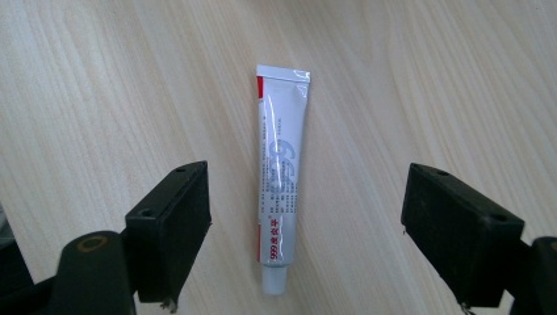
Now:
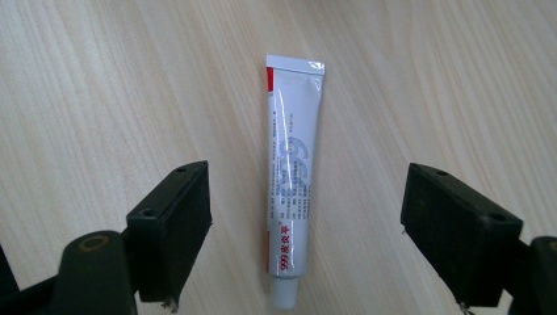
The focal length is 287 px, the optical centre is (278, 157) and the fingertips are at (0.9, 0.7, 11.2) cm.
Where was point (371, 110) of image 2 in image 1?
[353, 115]
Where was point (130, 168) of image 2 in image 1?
[133, 169]
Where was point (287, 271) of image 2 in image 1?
[276, 259]
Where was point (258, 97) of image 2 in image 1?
[249, 103]
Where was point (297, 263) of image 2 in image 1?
[286, 252]
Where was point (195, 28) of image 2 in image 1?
[191, 40]
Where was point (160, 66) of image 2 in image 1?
[160, 75]
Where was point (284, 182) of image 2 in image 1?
[273, 180]
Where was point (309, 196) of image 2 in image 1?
[296, 192]
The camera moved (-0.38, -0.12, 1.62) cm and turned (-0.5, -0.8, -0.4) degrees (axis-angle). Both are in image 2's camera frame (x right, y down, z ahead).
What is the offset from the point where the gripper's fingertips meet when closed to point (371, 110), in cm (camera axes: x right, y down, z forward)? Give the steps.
Match in image 1: (353, 115)
Lens distortion: small
With the camera's turn undone = (353, 115) rotated by (0.5, 0.8, 0.4) degrees = (358, 113)
Shift in x = 358 − 371 = -13 px
Pixels from centre = 358 − 278 = 80 px
Depth = (focal length × move right − pixels from centre × move ahead) / shift = (287 × (-0.38) − 80 × 1.62) / (-13) = (-109.06 − 129.6) / (-13) = -238.66 / (-13) = 18.4 cm
Right of the camera = (x − centre x) × depth / focal length = (371 − 278) × 18.4 / 287 = 6.0 cm
Down from the camera = (y − centre y) × depth / focal length = (110 − 157) × 18.4 / 287 = -3.0 cm
Offset = (right, down, depth) − fingertips = (6.0, -3.0, 18.4) − (0.9, 0.7, 11.2) = (5.1, -3.7, 7.2) cm
Between the fingers? no
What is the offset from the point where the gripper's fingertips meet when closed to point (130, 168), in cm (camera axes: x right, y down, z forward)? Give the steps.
Match in image 1: (133, 169)
Lens distortion: small
With the camera's turn undone = (133, 169) rotated by (0.5, 0.8, 0.4) degrees = (138, 165)
Shift in x = 138 − 130 = 8 px, too small to triangulate
Depth ≈ 15.5 cm
Right of the camera = (x − centre x) × depth / focal length = (130 − 278) × 15.5 / 287 = -8.0 cm
Down from the camera = (y − centre y) × depth / focal length = (168 − 157) × 15.5 / 287 = 0.6 cm
Offset = (right, down, depth) − fingertips = (-8.0, 0.6, 15.5) − (0.9, 0.7, 11.2) = (-8.9, -0.1, 4.3) cm
Between the fingers? no
